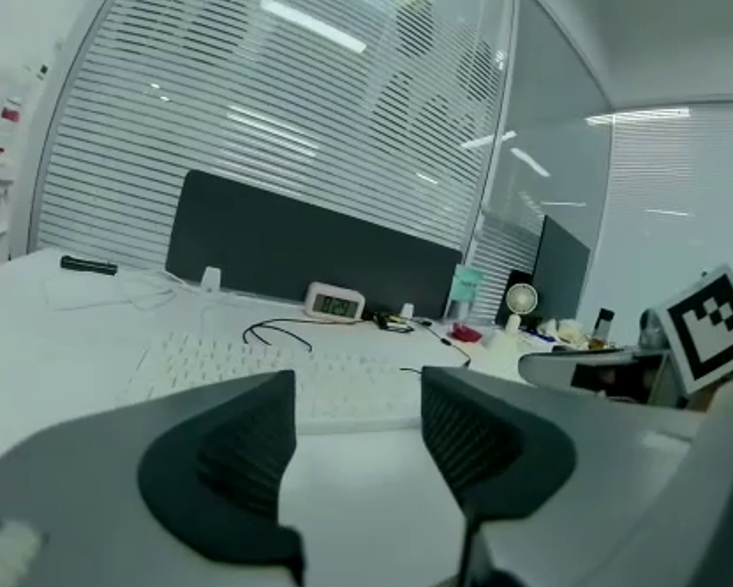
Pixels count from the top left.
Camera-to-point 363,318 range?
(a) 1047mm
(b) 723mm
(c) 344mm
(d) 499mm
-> b
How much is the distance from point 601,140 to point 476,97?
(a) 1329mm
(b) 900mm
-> a
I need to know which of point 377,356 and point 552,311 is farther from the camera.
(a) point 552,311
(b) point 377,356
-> a
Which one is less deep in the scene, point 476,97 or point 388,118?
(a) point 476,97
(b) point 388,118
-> b
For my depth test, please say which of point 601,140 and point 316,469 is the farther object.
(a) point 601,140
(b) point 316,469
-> a
